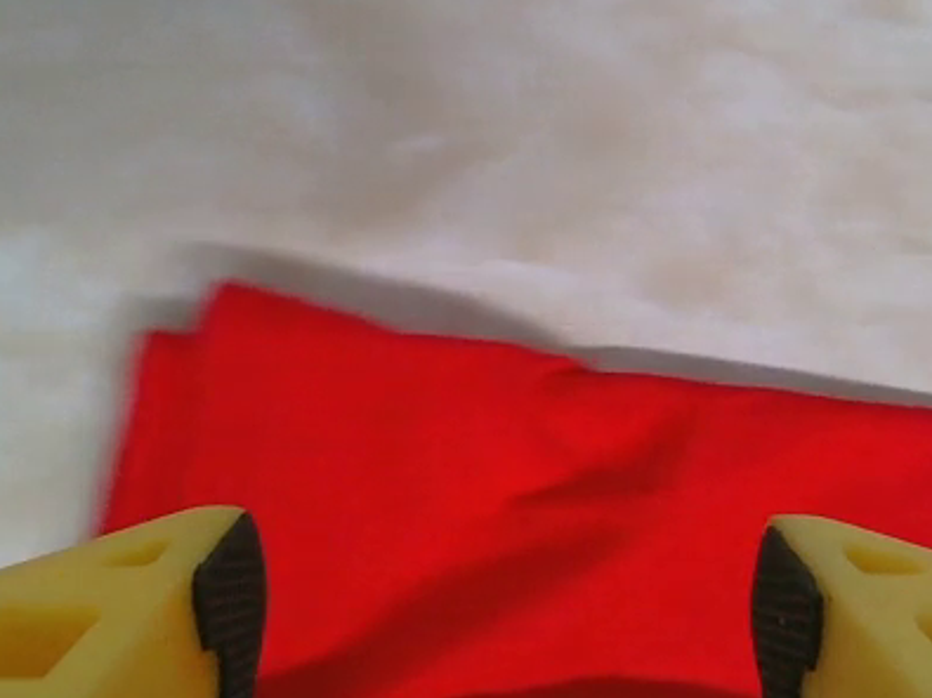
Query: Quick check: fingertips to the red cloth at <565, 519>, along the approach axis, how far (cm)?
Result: 9.3 cm
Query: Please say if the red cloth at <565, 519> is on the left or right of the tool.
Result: right
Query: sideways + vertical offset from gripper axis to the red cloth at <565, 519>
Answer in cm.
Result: right by 1.3 cm and down by 8.5 cm
